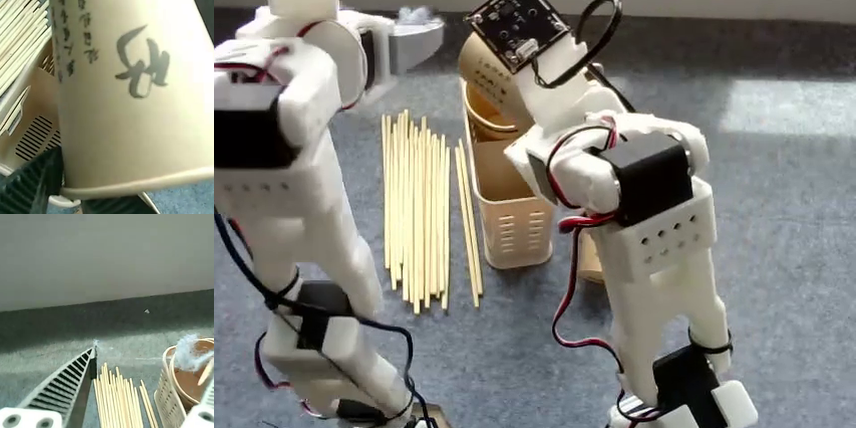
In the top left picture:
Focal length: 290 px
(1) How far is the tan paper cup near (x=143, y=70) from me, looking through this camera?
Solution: 3.5 inches.
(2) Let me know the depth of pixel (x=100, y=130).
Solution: 3.6 inches.
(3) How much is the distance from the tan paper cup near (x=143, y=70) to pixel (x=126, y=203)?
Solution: 1.7 inches.
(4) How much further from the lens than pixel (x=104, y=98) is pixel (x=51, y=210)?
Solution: 9.0 inches.
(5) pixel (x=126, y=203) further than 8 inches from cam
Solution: No.
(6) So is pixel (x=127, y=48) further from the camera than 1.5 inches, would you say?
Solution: Yes.
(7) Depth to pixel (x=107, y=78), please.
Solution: 3.6 inches.
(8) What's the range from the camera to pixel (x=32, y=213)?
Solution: 3.6 inches.
